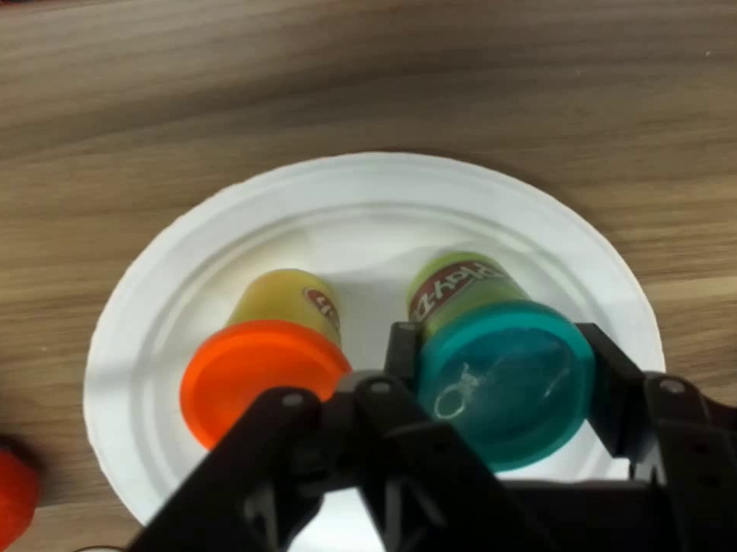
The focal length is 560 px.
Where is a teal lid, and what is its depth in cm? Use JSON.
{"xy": [507, 361], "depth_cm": 14.8}
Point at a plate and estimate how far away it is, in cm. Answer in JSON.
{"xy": [347, 217], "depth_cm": 19.0}
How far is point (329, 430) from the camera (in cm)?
11.6
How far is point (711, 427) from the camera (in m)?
0.104
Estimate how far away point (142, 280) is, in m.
0.185
